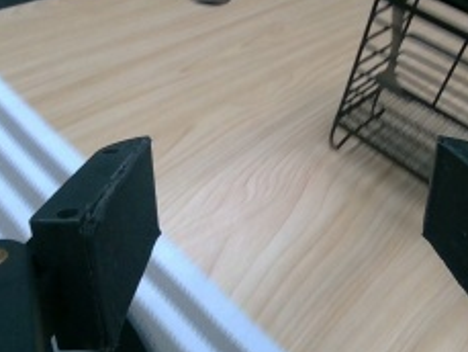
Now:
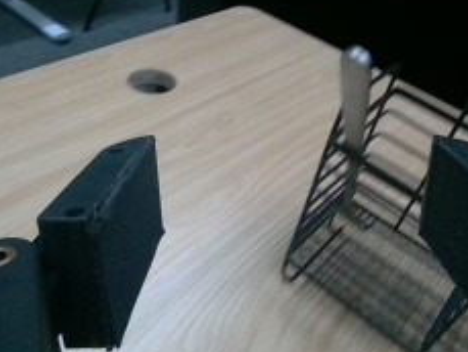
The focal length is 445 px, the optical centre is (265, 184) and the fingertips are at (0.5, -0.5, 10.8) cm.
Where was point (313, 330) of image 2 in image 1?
[357, 184]
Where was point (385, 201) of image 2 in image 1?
[422, 82]
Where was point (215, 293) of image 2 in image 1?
[272, 153]
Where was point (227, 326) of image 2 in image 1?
[283, 176]
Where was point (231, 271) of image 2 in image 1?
[287, 137]
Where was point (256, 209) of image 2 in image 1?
[307, 95]
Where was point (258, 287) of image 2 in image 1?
[309, 151]
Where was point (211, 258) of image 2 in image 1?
[268, 128]
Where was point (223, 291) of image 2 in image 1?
[279, 152]
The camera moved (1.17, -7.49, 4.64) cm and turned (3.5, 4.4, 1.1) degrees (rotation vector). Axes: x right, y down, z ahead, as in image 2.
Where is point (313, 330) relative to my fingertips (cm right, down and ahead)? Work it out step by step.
Match in image 1: (357, 184)
Lens distortion: small
With the camera's turn undone = (357, 184) rotated by (-3.5, -4.4, -1.1) degrees = (322, 210)
Parallax in y = 210 − 330 = -120 px
Pixels from centre = 210 − 184 = 26 px
Depth = (focal length × move down − pixels from centre × move ahead) / parallax = (445 × (-7.49) − 26 × 4.64) / (-120) = (-3333.05 − 120.64) / (-120) = -3453.69 / (-120) = 28.8 cm
Right of the camera = (x − centre x) × depth / focal length = (313 − 265) × 28.8 / 445 = 3.1 cm
Down from the camera = (y − centre y) × depth / focal length = (330 − 184) × 28.8 / 445 = 9.4 cm
Offset = (right, down, depth) − fingertips = (3.1, 9.4, 28.8) − (0.5, -0.5, 10.8) = (2.6, 9.9, 18.0) cm
Between the fingers? no
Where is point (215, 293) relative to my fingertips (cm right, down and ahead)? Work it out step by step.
Match in image 1: (272, 153)
Lens distortion: small
With the camera's turn undone = (272, 153) rotated by (-3.5, -4.4, -1.1) degrees = (237, 180)
Parallax in y = 180 − 293 = -113 px
Pixels from centre = 180 − 184 = -4 px
Depth = (focal length × move down − pixels from centre × move ahead) / parallax = (445 × (-7.49) − (-4) × 4.64) / (-113) = (-3333.05 − (-18.56)) / (-113) = -3314.49 / (-113) = 29.3 cm
Right of the camera = (x − centre x) × depth / focal length = (215 − 265) × 29.3 / 445 = -3.3 cm
Down from the camera = (y − centre y) × depth / focal length = (293 − 184) × 29.3 / 445 = 7.2 cm
Offset = (right, down, depth) − fingertips = (-3.3, 7.2, 29.3) − (0.5, -0.5, 10.8) = (-3.8, 7.7, 18.5) cm
Between the fingers? no
